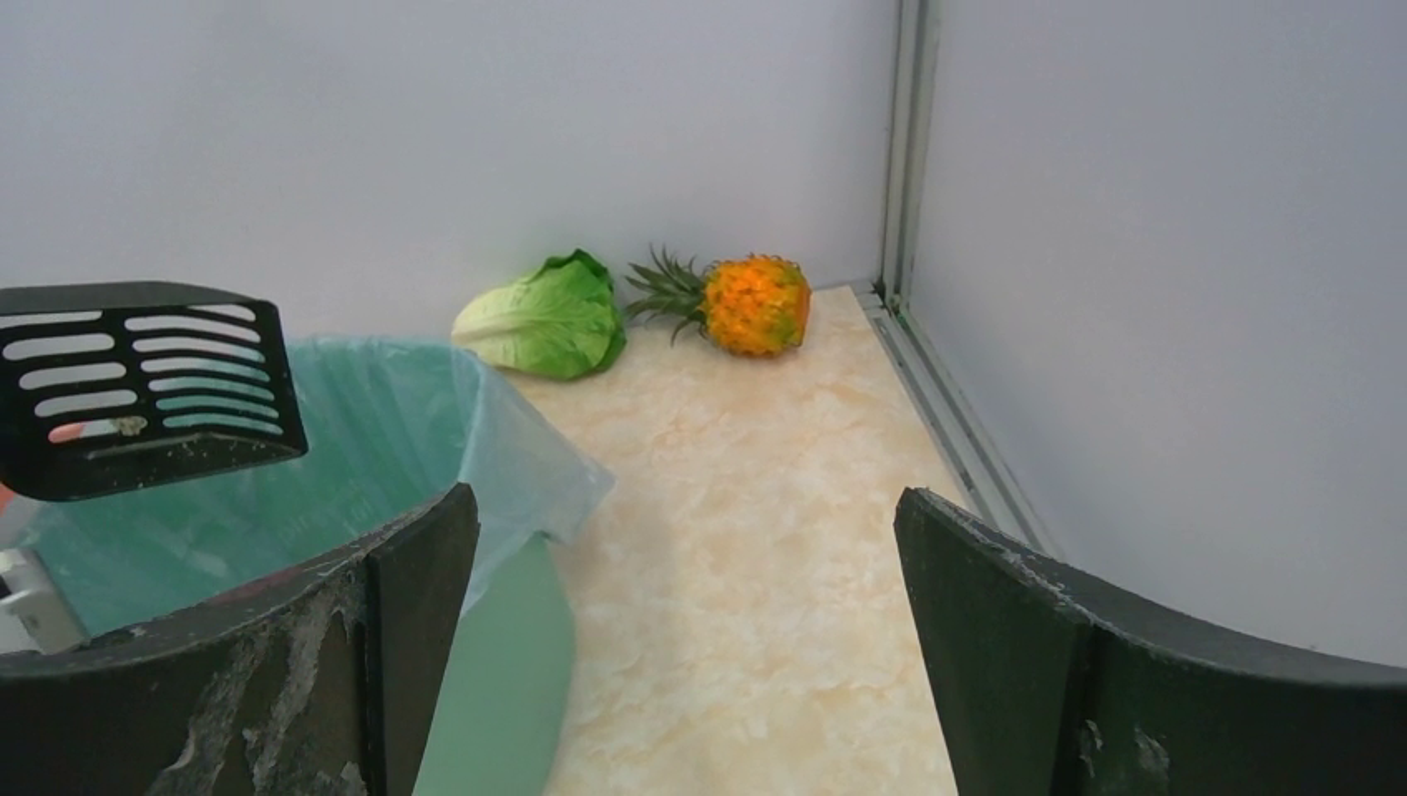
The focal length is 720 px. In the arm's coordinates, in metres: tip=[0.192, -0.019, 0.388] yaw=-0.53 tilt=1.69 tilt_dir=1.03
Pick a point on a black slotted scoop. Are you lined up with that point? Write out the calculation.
Black slotted scoop: at (143, 364)
Spot straight below the gripper: below the picture
Offset right in the picture ≈ -0.248 m
Offset up in the picture ≈ 0.144 m
Picture right, in the arm's axes = (cos(yaw), sin(yaw)) = (cos(-0.53), sin(-0.53)) = (0.863, -0.506)
Picture up, in the arm's axes = (-sin(yaw), cos(yaw)) = (0.506, 0.863)
Move = offset right × picture right + offset up × picture up = -0.248 × (0.863, -0.506) + 0.144 × (0.506, 0.863) = (-0.141, 0.250) m
New position = tip + move = (0.192, -0.019) + (-0.141, 0.250) = (0.051, 0.231) m
Distance to move = √((-0.141)² + 0.250²) = 0.287 m
Lined up (within 0.02 m)? 0.287 ≥ 0.02, so no
